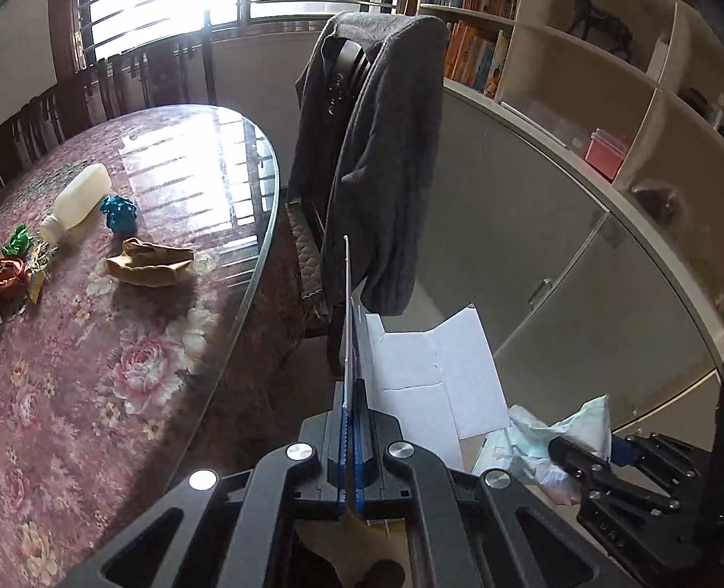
nearer the camera? pixel column 171, row 334 or pixel column 194, row 170 pixel column 171, row 334
Of pixel column 432, row 395 and pixel column 314, row 365, which is a longer way from the camera? pixel column 314, row 365
If I'm looking through this camera, how far away is pixel column 281, row 372, in cm? 41.3
What's the distance to pixel column 309, row 104 from the camera position, in cm? 60.9
Tell me the distance between pixel column 314, row 365 and pixel column 281, row 372. Answer in cm. 63.4
please estimate depth for pixel column 518, row 238
Answer in cm. 74.7
Judging from the image, how far is pixel column 309, row 104 from pixel column 194, row 170, in cm? 37.0
